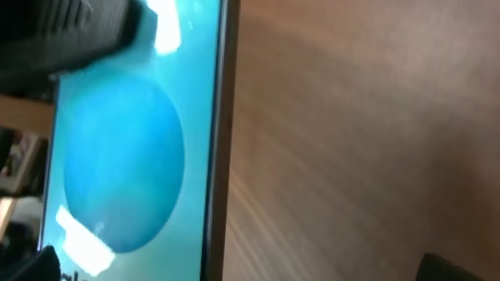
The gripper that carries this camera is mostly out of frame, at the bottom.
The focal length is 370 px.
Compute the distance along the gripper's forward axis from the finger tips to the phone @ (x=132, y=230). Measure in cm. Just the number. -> 0.6
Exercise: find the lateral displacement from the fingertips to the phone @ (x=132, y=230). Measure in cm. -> left: 2.7
